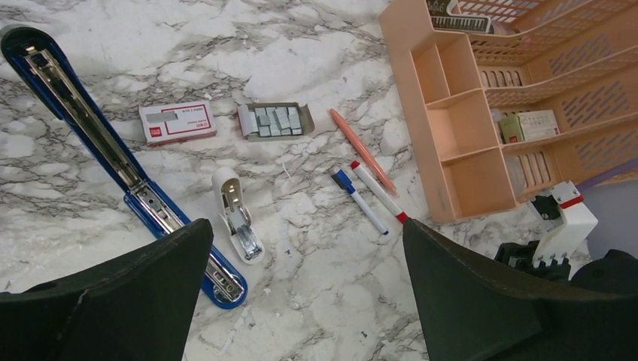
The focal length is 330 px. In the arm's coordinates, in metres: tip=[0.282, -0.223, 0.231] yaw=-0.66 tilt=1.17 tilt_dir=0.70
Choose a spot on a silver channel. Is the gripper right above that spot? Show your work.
Silver channel: pixel (47, 71)
Going straight down, the gripper lands at: (225, 249)
Gap right in the picture ≈ -0.135 m
Gap up in the picture ≈ 0.100 m
Picture right, in the arm's axes = (cos(yaw), sin(yaw)) = (cos(-0.66), sin(-0.66)) = (0.790, -0.613)
Picture up, in the arm's axes = (-sin(yaw), cos(yaw)) = (0.613, 0.790)
Move = gap right × picture right + gap up × picture up = -0.135 × (0.790, -0.613) + 0.100 × (0.613, 0.790) = (-0.045, 0.162) m
New position = tip + move = (0.282, -0.223) + (-0.045, 0.162) = (0.237, -0.061) m
Length of the move = √((-0.045)² + 0.162²) = 0.168 m
Lined up (within 0.02 m)? 0.168 ≥ 0.02, so no
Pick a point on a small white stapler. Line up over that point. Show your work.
Small white stapler: pixel (233, 213)
Going straight down, the gripper lands at: (225, 249)
Gap right in the picture ≈ 0.002 m
Gap up in the picture ≈ 0.033 m
Picture right, in the arm's axes = (cos(yaw), sin(yaw)) = (cos(-0.66), sin(-0.66)) = (0.790, -0.613)
Picture up, in the arm's axes = (-sin(yaw), cos(yaw)) = (0.613, 0.790)
Move = gap right × picture right + gap up × picture up = 0.002 × (0.790, -0.613) + 0.033 × (0.613, 0.790) = (0.022, 0.025) m
New position = tip + move = (0.282, -0.223) + (0.022, 0.025) = (0.304, -0.198) m
Length of the move = √(0.022² + 0.025²) = 0.033 m
Lined up before moving (within 0.02 m)? 0.033 ≥ 0.02, so no
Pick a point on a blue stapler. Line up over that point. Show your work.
Blue stapler: pixel (34, 56)
Going straight down, the gripper lands at: (225, 249)
Gap right in the picture ≈ -0.140 m
Gap up in the picture ≈ 0.105 m
Picture right, in the arm's axes = (cos(yaw), sin(yaw)) = (cos(-0.66), sin(-0.66)) = (0.790, -0.613)
Picture up, in the arm's axes = (-sin(yaw), cos(yaw)) = (0.613, 0.790)
Move = gap right × picture right + gap up × picture up = -0.140 × (0.790, -0.613) + 0.105 × (0.613, 0.790) = (-0.046, 0.169) m
New position = tip + move = (0.282, -0.223) + (-0.046, 0.169) = (0.236, -0.054) m
Length of the move = √((-0.046)² + 0.169²) = 0.175 m
Lined up before moving (within 0.02 m)? 0.175 ≥ 0.02, so no
